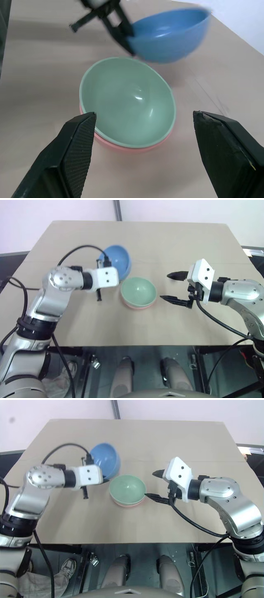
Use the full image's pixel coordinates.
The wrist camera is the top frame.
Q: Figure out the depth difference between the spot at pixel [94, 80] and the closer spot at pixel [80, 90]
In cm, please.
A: 4.0 centimeters
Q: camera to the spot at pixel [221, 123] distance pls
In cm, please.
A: 7.3 centimeters
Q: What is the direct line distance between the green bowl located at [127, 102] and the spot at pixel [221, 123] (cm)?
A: 20.0 centimeters
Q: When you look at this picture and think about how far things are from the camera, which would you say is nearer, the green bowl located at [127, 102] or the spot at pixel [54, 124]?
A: the spot at pixel [54, 124]
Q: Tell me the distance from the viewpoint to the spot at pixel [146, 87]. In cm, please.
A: 26.8 centimeters
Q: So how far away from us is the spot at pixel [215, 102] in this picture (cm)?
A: 34.6 centimeters
